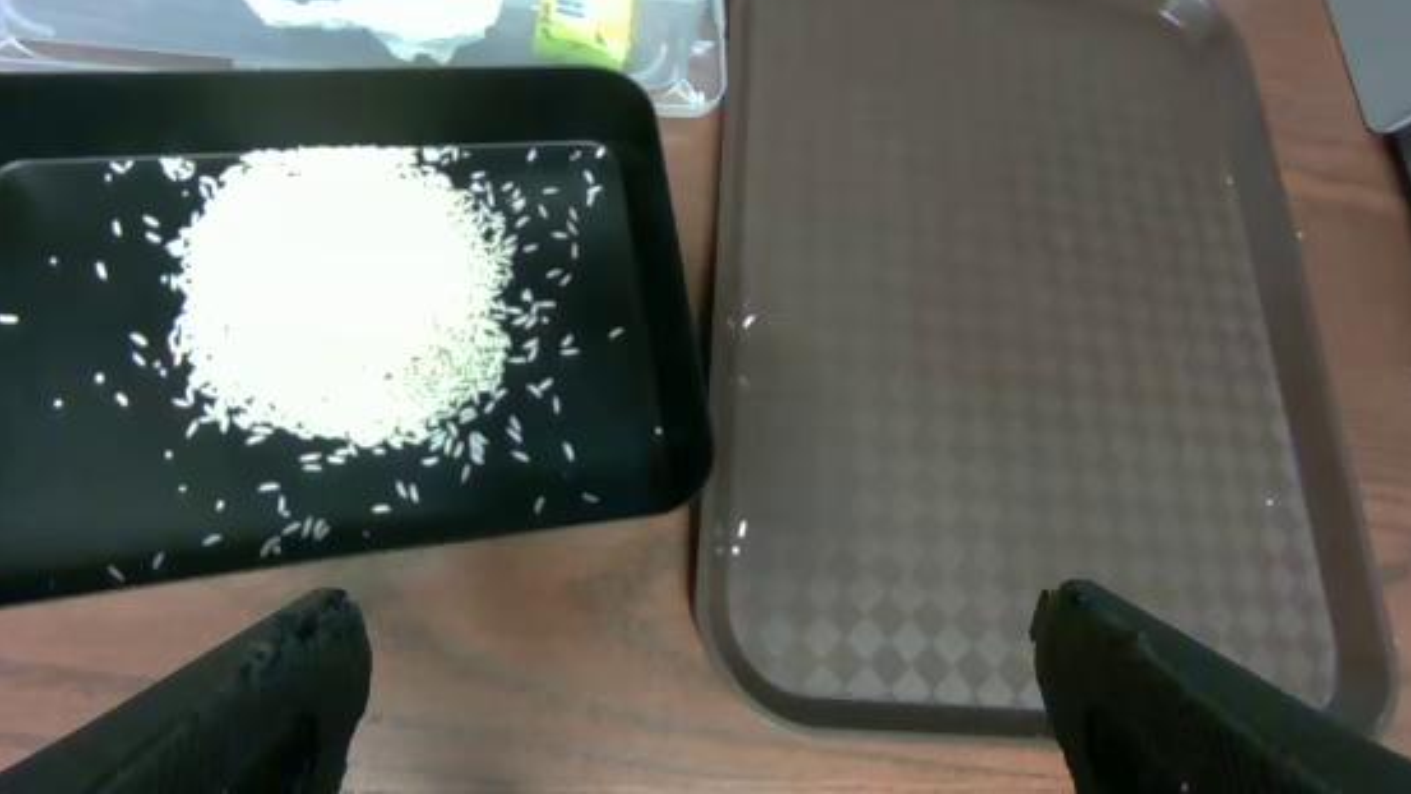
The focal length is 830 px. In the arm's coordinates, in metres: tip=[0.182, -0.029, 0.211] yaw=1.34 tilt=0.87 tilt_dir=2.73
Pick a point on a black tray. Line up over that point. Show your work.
Black tray: pixel (29, 499)
Spot straight below the gripper: (559, 664)
Error right in the picture ≈ -0.183 m
Error up in the picture ≈ 0.049 m
Picture right, in the arm's axes = (cos(yaw), sin(yaw)) = (cos(1.34), sin(1.34)) = (0.229, 0.973)
Picture up, in the arm's axes = (-sin(yaw), cos(yaw)) = (-0.973, 0.229)
Move = error right * picture right + error up * picture up = -0.183 * (0.229, 0.973) + 0.049 * (-0.973, 0.229) = (-0.090, -0.167) m
Target = tip + move = (0.182, -0.029) + (-0.090, -0.167) = (0.092, -0.196) m
Distance to move = sqrt((-0.090)^2 + (-0.167)^2) = 0.190 m
Already lined up (within 0.02 m)? 0.190 >= 0.02, so no
